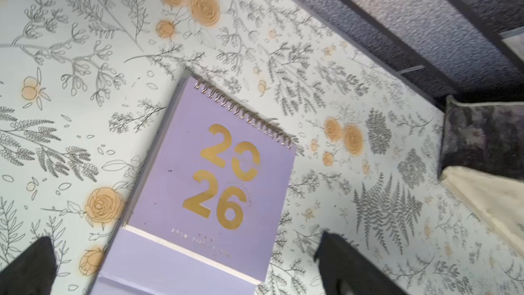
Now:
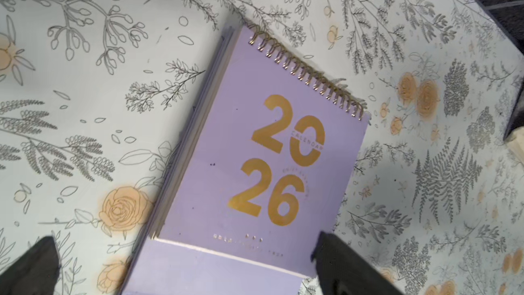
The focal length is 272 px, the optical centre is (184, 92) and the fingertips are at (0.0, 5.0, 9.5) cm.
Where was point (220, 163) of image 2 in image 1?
[176, 170]
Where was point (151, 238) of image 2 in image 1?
[122, 227]
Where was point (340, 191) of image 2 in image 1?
[278, 205]
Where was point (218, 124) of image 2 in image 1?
[173, 142]
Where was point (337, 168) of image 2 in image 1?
[273, 185]
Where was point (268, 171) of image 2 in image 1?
[215, 182]
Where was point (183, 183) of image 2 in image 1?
[147, 184]
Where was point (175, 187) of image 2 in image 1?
[141, 187]
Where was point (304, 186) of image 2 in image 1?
[246, 197]
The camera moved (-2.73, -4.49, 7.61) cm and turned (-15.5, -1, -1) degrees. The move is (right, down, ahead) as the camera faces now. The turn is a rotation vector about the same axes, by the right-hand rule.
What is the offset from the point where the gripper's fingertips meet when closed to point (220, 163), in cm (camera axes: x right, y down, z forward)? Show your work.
In image 1: (176, 170)
Lens distortion: small
Without the rotation = (176, 170) rotated by (15.5, 1, 1) degrees = (180, 94)
Parallax in y = 94 − 163 = -69 px
Pixels from centre = 94 − 92 = 2 px
Depth = (focal length × move down − pixels from centre × move ahead) / parallax = (272 × (-4.49) − 2 × 7.61) / (-69) = (-1221.28 − 15.22) / (-69) = -1236.5 / (-69) = 17.9 cm
Right of the camera ≈ 2.4 cm
Down from the camera ≈ 4.4 cm
From the fingertips = (right, down, depth) − fingertips = (2.4, 4.4, 17.9) − (0.0, 5.0, 9.5) = (2.4, -0.6, 8.4) cm
Would the fingertips close on that exact spot? no
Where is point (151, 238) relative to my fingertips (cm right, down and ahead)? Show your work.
In image 1: (122, 227)
Lens distortion: small
Without the rotation = (122, 227) rotated by (15.5, 1, 1) degrees = (131, 143)
Parallax in y = 143 − 238 = -95 px
Pixels from centre = 143 − 92 = 51 px
Depth = (focal length × move down − pixels from centre × move ahead) / parallax = (272 × (-4.49) − 51 × 7.61) / (-95) = (-1221.28 − 388.11) / (-95) = -1609.39 / (-95) = 16.9 cm
Right of the camera ≈ -2.1 cm
Down from the camera ≈ 8.5 cm
From the fingertips = (right, down, depth) − fingertips = (-2.1, 8.5, 16.9) − (0.0, 5.0, 9.5) = (-2.1, 3.5, 7.4) cm
Would the fingertips close on that exact spot? no
